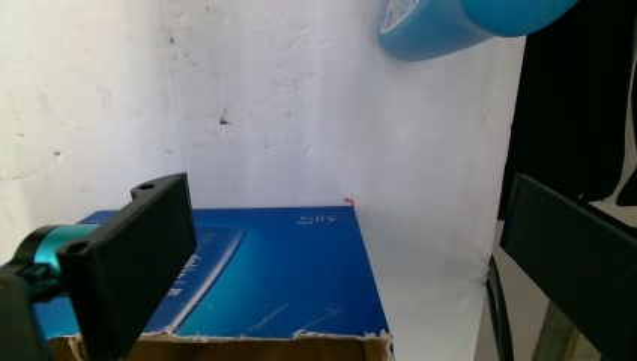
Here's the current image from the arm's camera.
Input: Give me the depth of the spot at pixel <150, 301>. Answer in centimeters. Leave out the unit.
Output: 8
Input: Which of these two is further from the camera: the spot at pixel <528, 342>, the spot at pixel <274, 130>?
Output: spot at pixel <528, 342>
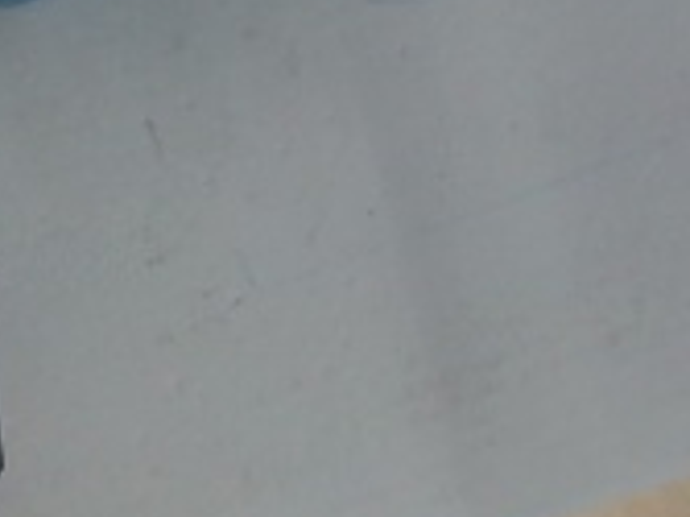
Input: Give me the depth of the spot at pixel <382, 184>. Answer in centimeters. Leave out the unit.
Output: 30
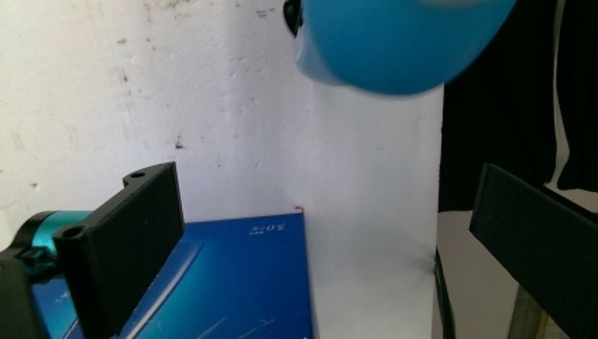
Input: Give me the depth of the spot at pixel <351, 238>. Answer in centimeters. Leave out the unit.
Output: 33
